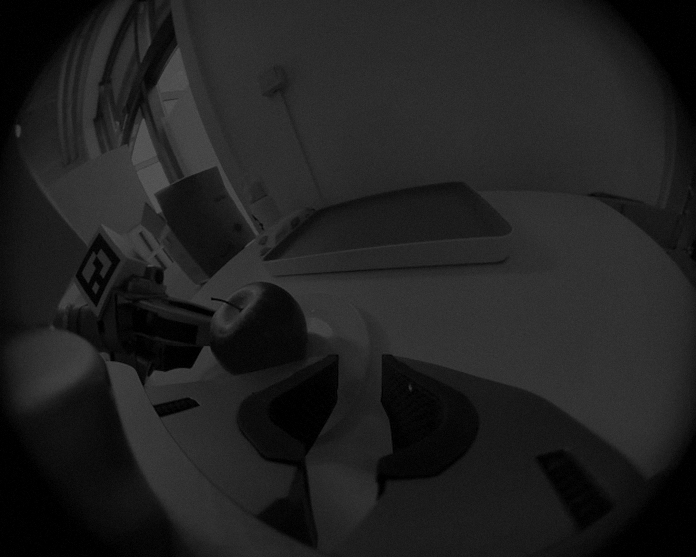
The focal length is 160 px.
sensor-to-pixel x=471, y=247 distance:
0.146m.
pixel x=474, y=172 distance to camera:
0.390m.
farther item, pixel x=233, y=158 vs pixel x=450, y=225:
Pixel x=233, y=158.
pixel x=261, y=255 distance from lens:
0.407m.
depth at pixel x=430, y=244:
0.160m.
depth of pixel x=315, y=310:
0.162m.
